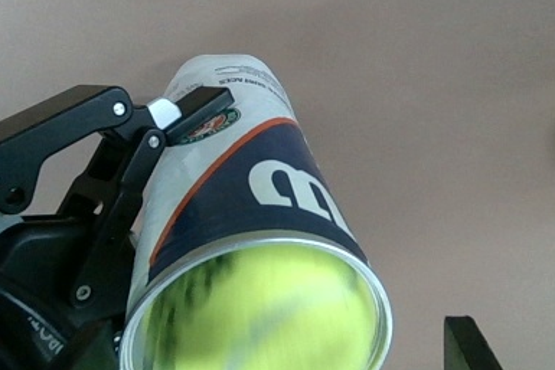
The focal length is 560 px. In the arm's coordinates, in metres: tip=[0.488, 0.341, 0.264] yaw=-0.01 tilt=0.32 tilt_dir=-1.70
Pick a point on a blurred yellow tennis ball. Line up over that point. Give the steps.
Blurred yellow tennis ball: at (250, 333)
Spot straight below the gripper: (289, 252)
Gap right in the image ≈ -0.014 m
Gap up in the image ≈ -0.027 m
Image right, in the arm's axes = (cos(yaw), sin(yaw)) = (cos(-0.01), sin(-0.01)) = (1.000, -0.010)
Image up, in the arm's axes = (-sin(yaw), cos(yaw)) = (0.010, 1.000)
Move = gap right * image right + gap up * image up = -0.014 * (1.000, -0.010) + (-0.027) * (0.010, 1.000) = (-0.014, -0.027) m
Target = tip + move = (0.488, 0.341) + (-0.014, -0.027) = (0.474, 0.314) m
Length of the move = sqrt((-0.014)^2 + (-0.027)^2) = 0.030 m
Lined up before the move (within 0.02 m)? 0.030 >= 0.02, so no
